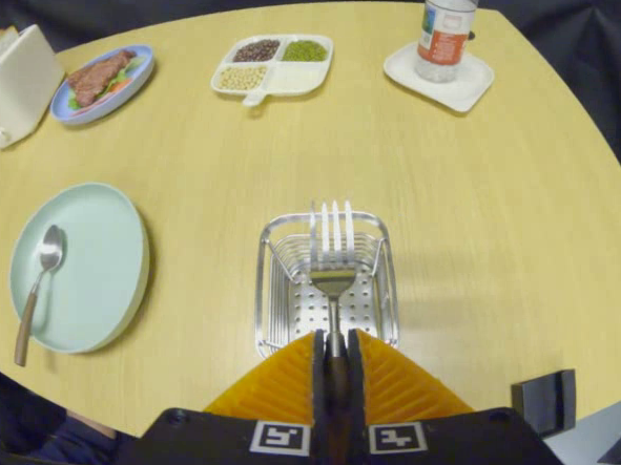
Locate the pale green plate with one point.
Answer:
(101,265)

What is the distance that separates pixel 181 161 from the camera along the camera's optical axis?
0.369m

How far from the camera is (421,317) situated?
0.258 meters

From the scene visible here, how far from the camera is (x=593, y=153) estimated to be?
12.45 inches

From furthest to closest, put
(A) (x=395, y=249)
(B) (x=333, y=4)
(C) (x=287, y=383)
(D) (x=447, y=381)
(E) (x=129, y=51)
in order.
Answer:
(B) (x=333, y=4)
(E) (x=129, y=51)
(A) (x=395, y=249)
(D) (x=447, y=381)
(C) (x=287, y=383)

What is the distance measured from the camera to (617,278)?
243 mm

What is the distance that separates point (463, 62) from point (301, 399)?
0.497 m

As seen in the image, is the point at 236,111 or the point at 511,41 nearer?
the point at 236,111

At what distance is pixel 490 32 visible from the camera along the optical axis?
450 mm

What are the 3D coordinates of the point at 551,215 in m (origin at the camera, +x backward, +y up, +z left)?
(-0.289, 0.011, -0.249)

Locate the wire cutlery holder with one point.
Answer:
[273, 295]

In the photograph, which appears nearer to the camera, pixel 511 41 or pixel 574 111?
pixel 574 111

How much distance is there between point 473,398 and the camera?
8.55 inches

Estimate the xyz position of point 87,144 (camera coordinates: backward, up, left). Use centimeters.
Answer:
(-40.5, 13.2, 33.6)

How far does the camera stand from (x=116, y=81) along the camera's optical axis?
451 millimetres

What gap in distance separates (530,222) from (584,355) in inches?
6.67

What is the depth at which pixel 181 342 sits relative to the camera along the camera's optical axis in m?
0.268

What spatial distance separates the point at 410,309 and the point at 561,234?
0.186 meters

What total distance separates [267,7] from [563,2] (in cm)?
75.8
